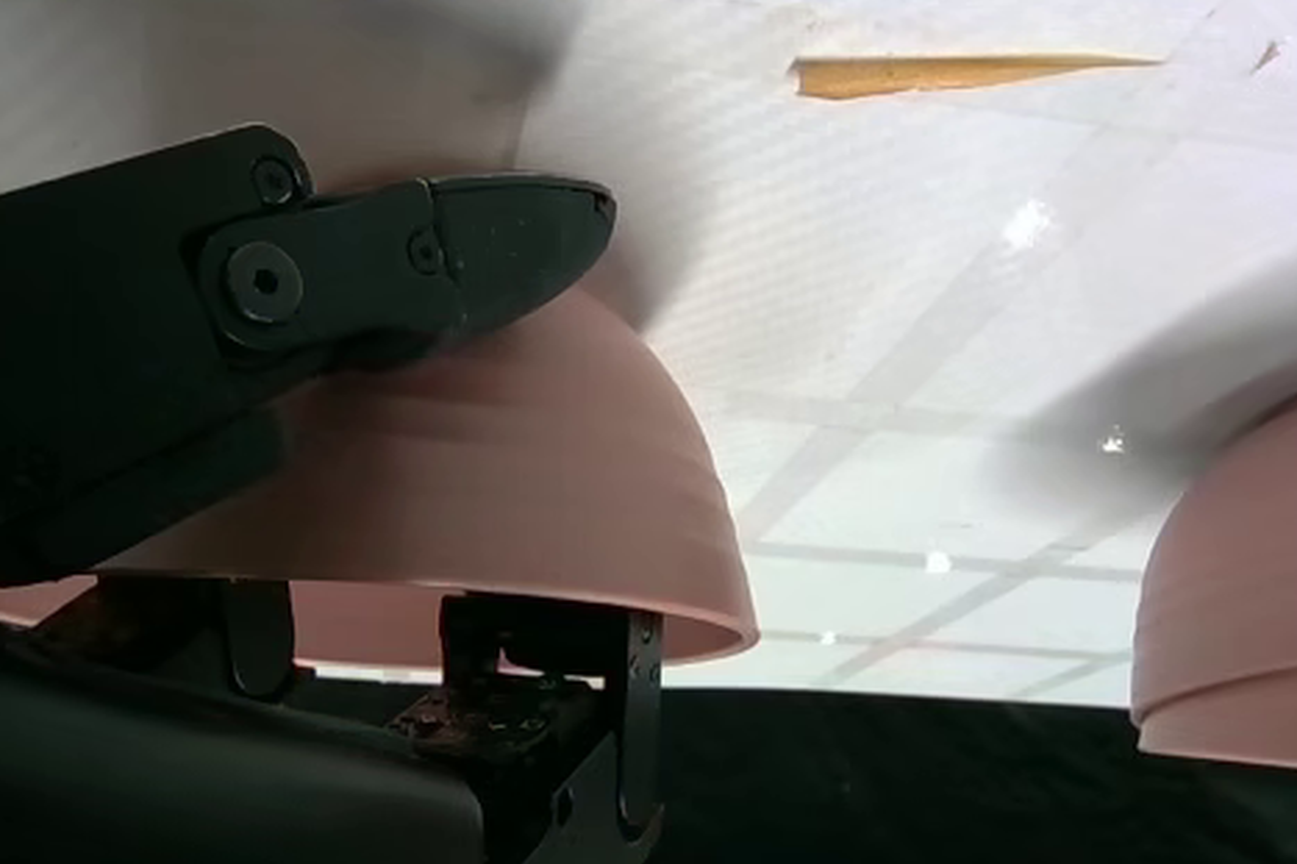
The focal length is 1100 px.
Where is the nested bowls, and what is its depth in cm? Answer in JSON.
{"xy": [1273, 607], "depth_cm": 19.2}
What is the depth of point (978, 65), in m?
0.138
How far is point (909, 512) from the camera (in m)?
0.289
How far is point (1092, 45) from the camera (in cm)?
13.5
